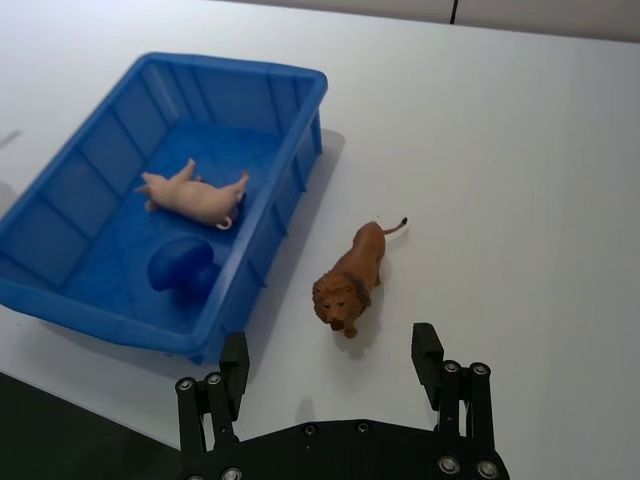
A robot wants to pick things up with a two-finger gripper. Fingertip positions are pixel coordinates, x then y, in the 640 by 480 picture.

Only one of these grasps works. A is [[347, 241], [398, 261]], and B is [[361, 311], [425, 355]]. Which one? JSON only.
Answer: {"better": "A", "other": "finger_hits_object"}

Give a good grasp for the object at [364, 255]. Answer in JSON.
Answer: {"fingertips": [[316, 247], [391, 338]]}

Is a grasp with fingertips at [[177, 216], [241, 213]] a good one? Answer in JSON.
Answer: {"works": false, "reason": "too_narrow"}

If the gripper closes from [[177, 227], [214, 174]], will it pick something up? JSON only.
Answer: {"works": true}

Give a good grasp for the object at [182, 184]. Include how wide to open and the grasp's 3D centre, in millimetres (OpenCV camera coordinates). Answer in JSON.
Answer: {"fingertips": [[177, 233], [216, 170]], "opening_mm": 70, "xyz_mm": [-104, -35, 340]}

